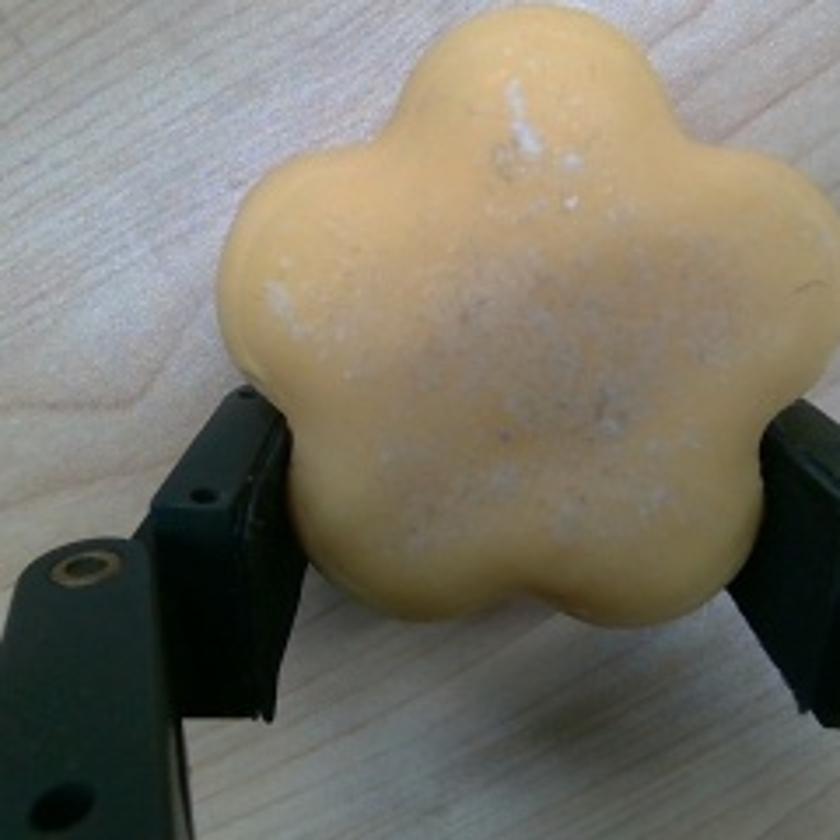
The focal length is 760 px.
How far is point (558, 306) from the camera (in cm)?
7.4
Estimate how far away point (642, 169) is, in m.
0.07
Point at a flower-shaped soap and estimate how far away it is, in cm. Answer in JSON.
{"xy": [540, 288], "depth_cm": 7.4}
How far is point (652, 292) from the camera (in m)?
0.07
